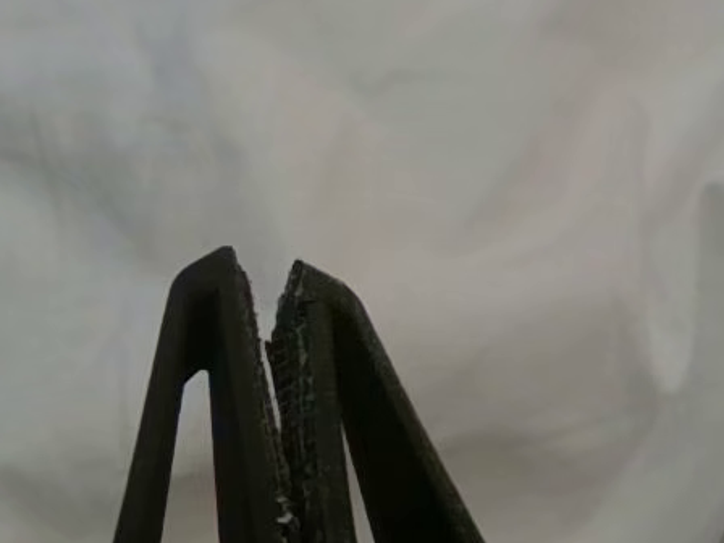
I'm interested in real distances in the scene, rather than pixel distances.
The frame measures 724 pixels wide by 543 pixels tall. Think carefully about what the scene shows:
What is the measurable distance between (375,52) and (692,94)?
9.2 cm

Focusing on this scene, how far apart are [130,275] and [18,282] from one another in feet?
0.08

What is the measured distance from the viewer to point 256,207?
19.9cm

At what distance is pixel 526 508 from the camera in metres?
0.25

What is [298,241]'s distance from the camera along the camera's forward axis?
0.653ft

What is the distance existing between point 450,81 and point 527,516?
0.10 meters

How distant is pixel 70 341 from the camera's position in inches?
7.69

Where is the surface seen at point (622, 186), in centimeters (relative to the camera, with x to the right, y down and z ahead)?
(5.6, -1.8, 24.6)

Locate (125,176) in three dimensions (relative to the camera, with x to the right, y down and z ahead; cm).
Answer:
(-4.8, -1.9, 20.8)

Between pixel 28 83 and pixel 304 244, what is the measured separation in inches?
2.88

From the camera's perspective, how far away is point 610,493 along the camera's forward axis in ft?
0.85

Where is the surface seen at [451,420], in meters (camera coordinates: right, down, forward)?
(0.017, 0.030, 0.214)

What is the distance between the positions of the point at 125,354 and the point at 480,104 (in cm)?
9.0

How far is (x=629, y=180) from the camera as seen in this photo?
0.25 meters

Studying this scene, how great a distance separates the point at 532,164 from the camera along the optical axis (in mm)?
230

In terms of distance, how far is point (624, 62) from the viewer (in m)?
0.26

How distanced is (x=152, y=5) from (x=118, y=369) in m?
0.08

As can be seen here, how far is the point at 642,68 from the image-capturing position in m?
0.27
